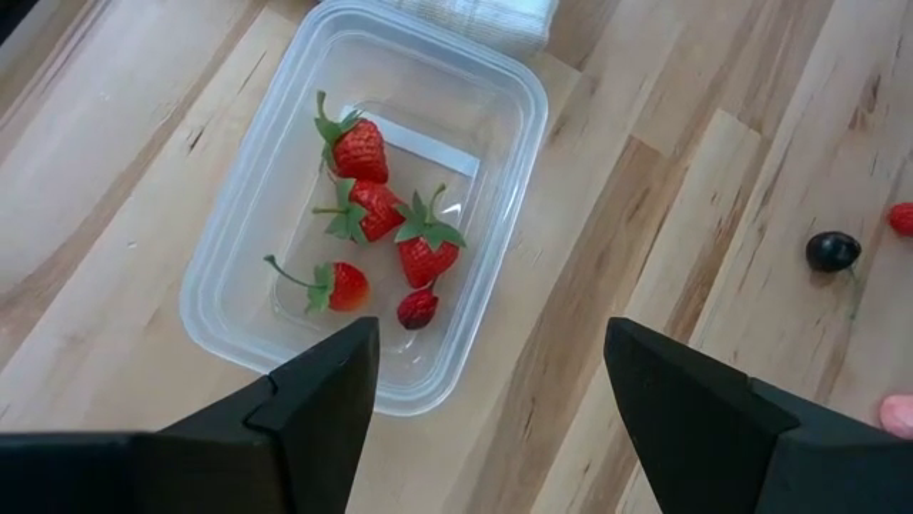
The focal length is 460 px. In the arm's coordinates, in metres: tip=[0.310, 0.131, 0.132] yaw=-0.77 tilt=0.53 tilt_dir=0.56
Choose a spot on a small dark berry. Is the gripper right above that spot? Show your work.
Small dark berry: pixel (415, 309)
Going straight down, the gripper lands at: (454, 339)
Offset right in the image ≈ -0.016 m
Offset up in the image ≈ 0.015 m
Image right, in the arm's axes = (cos(yaw), sin(yaw)) = (cos(-0.77), sin(-0.77)) = (0.718, -0.696)
Image up, in the arm's axes = (-sin(yaw), cos(yaw)) = (0.696, 0.718)
Move = offset right · image right + offset up · image up = -0.016 · (0.718, -0.696) + 0.015 · (0.696, 0.718) = (-0.001, 0.022) m
Goal = tip + move = (0.310, 0.131) + (-0.001, 0.022) = (0.309, 0.153) m
Distance to move = √((-0.001)² + 0.022²) = 0.022 m
Lined up (within 0.02 m)? 0.022 ≥ 0.02, so no
